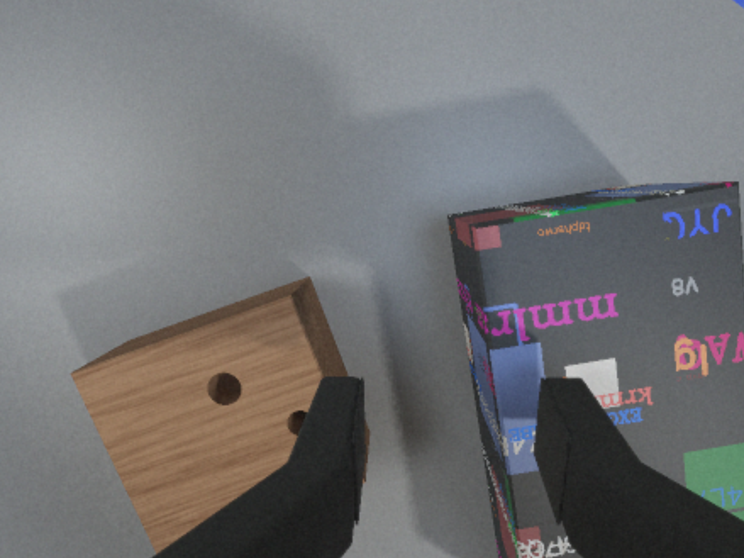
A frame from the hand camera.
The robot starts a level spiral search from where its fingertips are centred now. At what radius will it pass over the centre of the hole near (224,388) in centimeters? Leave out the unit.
5.9
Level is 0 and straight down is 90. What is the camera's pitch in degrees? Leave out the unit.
81
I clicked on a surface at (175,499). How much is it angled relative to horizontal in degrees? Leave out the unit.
0
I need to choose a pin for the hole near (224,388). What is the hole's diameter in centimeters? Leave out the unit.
0.9
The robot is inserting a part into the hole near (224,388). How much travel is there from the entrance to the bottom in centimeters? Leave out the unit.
1.1
